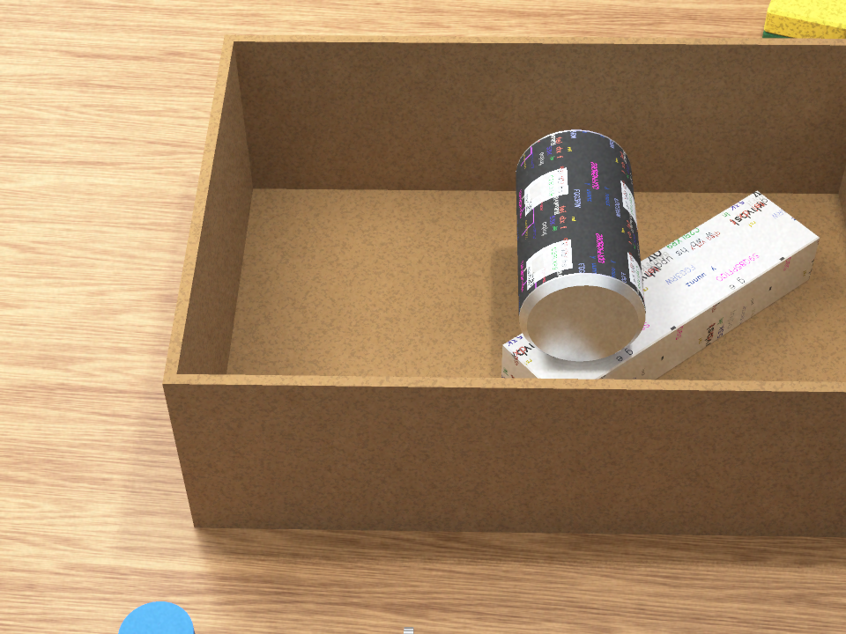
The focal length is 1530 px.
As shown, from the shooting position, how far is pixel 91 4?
1103 mm

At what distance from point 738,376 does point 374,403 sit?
0.808 ft

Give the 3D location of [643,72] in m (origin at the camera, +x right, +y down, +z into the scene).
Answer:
(0.129, -0.142, 0.891)

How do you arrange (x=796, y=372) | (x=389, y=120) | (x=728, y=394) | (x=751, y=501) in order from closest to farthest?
(x=728, y=394)
(x=751, y=501)
(x=796, y=372)
(x=389, y=120)

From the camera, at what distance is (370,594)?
2.543 feet

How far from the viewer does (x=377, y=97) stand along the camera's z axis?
0.91m

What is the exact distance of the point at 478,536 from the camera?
0.80m

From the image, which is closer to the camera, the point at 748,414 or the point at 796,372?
the point at 748,414

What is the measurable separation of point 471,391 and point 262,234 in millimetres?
274

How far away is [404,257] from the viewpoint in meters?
0.93

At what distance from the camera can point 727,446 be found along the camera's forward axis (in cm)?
73.9

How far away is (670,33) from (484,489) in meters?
0.44

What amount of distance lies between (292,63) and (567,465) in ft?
0.98

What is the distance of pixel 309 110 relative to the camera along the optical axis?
919 millimetres

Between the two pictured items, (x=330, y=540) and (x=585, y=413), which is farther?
(x=330, y=540)

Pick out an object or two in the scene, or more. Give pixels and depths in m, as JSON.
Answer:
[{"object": "box", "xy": [694, 293], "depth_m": 0.855}]

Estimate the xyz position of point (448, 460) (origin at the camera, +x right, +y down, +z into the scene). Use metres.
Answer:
(0.012, 0.070, 0.753)

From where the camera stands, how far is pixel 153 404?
33.79 inches
